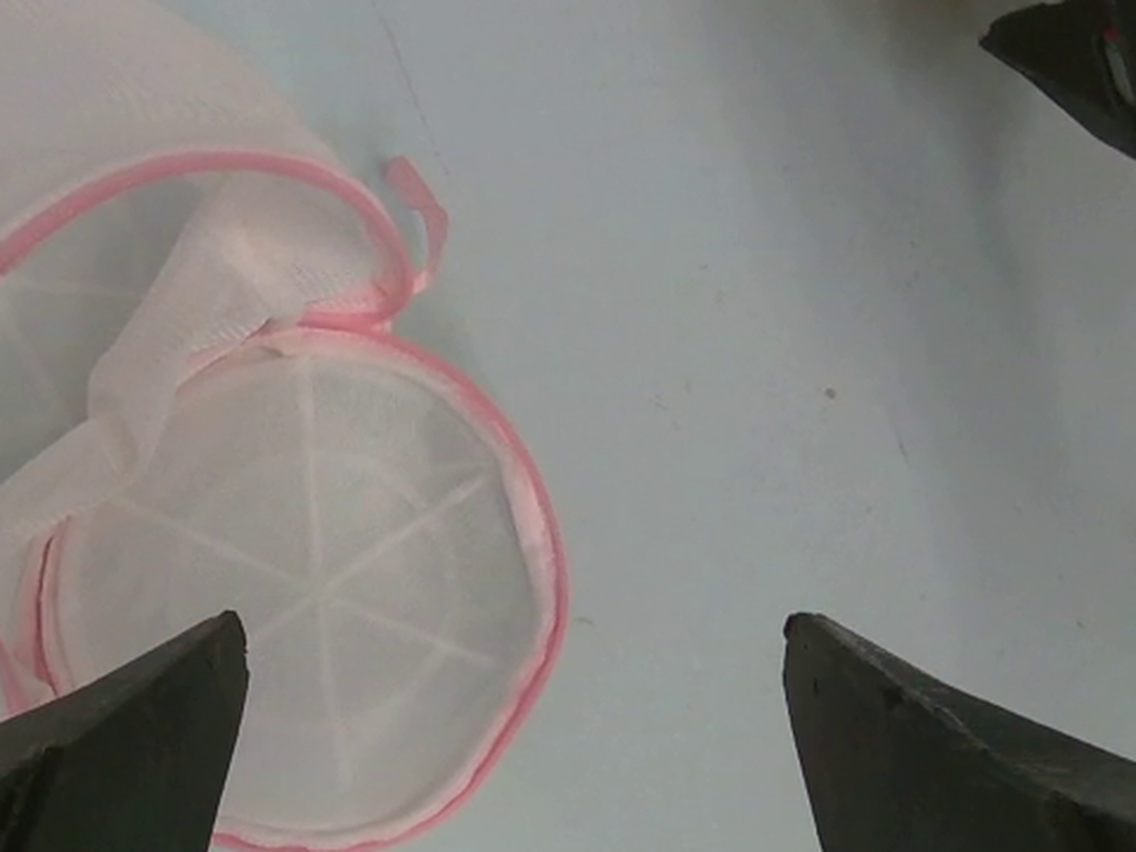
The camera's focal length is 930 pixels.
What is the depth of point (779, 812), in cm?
33.7
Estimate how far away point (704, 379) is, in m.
0.337
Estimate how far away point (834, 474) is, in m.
0.349
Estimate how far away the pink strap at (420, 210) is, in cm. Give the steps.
Actual size ≈ 4.0 cm
Endpoints: (408, 159), (435, 272)
Size in the image = sqrt((435 - 408)^2 + (272 - 159)^2) = 116 px
Depth = focal length * actual size / size in the image = 930 * 4.0 / 116 = 32.1 cm
